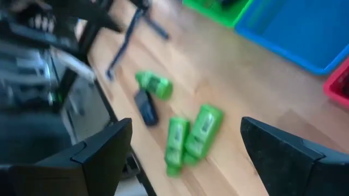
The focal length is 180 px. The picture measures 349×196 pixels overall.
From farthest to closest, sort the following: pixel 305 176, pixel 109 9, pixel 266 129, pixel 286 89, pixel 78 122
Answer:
pixel 78 122, pixel 109 9, pixel 286 89, pixel 266 129, pixel 305 176

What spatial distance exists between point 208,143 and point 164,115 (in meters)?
0.115

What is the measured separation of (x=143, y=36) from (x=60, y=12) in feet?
0.813

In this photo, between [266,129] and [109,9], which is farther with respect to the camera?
[109,9]

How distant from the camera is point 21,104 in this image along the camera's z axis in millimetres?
601

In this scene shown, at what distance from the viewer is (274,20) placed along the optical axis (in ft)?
0.801

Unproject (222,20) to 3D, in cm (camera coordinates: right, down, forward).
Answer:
(6.6, -10.5, 23.9)

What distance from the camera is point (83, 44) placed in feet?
1.980

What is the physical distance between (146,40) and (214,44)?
0.604 feet

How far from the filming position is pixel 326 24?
0.208 meters

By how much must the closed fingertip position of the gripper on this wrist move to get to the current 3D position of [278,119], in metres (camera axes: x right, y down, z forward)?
(0.127, 0.010, 0.122)

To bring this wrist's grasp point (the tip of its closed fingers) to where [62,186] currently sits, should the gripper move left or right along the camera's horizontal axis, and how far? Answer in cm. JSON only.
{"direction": "left", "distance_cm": 4.1}

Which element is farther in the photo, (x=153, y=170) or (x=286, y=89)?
(x=153, y=170)

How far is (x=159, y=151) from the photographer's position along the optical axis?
1.156 feet

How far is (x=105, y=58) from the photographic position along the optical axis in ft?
1.746

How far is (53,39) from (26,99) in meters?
0.240

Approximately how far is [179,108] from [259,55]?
0.529 feet

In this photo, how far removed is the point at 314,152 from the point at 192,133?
21.9 cm

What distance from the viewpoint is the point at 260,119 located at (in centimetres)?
24.4

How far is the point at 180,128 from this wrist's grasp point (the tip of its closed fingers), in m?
0.190

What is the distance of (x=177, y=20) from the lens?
367 mm

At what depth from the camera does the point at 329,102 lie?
0.201 metres

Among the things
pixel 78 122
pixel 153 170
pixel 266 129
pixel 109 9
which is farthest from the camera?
pixel 78 122

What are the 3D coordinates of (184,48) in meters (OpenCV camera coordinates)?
(0.020, -0.095, 0.347)

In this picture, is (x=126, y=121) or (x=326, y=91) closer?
(x=126, y=121)

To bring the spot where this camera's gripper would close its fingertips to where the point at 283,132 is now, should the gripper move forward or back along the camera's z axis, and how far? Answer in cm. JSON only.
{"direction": "back", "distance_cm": 2.8}

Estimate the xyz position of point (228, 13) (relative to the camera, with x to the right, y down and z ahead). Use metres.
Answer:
(0.089, -0.137, 0.289)
